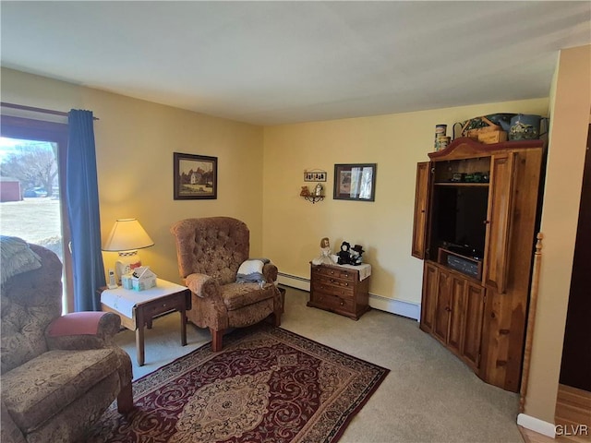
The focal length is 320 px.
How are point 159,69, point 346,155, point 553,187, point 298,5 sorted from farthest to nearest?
point 346,155, point 159,69, point 553,187, point 298,5

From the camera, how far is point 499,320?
8.29ft

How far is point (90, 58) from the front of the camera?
7.46 ft

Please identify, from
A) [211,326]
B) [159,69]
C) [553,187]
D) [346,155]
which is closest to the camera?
[553,187]

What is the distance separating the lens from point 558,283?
2.02 meters

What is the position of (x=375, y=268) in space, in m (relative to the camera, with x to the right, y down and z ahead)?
(1.03, 0.60, 4.12)

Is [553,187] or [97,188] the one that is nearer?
[553,187]

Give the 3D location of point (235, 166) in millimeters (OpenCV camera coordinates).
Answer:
(-854, -788, 4582)

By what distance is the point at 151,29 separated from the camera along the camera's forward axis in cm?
180

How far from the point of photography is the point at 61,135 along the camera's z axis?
2.89 meters

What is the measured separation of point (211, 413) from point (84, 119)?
269 cm

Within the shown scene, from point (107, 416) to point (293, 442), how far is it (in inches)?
49.7

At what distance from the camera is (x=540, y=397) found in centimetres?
211

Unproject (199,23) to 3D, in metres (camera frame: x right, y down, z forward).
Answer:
(-0.52, -1.07, 1.73)

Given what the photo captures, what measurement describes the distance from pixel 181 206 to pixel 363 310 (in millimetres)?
2592

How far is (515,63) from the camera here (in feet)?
7.27

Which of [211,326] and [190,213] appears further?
[190,213]

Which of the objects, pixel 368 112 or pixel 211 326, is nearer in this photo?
pixel 211 326

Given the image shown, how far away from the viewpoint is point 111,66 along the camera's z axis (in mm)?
2438

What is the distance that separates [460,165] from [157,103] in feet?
11.0

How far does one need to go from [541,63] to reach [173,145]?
11.5 feet

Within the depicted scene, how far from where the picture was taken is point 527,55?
6.85 ft

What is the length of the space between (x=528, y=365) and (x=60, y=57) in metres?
3.86
